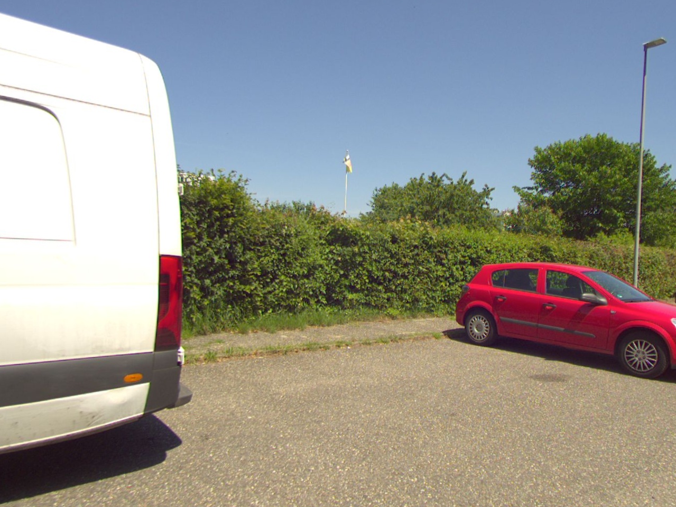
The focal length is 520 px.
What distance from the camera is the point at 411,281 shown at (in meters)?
11.4

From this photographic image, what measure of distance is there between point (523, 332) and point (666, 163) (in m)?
29.9

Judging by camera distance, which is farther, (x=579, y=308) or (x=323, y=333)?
(x=323, y=333)

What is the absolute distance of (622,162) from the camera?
31.3 m

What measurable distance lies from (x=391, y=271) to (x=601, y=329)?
4604 millimetres

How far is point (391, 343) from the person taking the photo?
8462 mm

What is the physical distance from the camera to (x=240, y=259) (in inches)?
340

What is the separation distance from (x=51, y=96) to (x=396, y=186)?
48.6 m

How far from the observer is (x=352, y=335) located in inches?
335

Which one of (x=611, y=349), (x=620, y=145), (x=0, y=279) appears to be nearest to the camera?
(x=0, y=279)

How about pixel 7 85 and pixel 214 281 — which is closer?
pixel 7 85

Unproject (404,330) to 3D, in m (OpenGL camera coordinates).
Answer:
(1.21, -1.35, -9.44)

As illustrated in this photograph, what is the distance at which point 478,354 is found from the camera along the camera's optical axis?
26.3 feet

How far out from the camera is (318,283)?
9.76 meters

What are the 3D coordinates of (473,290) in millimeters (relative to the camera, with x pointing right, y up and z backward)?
(2383, -626, -9128)

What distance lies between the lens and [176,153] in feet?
11.4

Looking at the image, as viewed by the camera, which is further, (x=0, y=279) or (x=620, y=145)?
(x=620, y=145)

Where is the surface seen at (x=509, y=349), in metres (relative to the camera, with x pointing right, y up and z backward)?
(2.81, -1.51, -8.44)

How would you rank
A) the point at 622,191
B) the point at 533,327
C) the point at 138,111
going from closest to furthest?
the point at 138,111 → the point at 533,327 → the point at 622,191

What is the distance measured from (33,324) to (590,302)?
282 inches

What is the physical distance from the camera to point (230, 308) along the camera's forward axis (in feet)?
27.8

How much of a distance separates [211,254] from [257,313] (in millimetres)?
1429

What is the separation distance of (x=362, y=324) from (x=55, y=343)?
24.0 feet
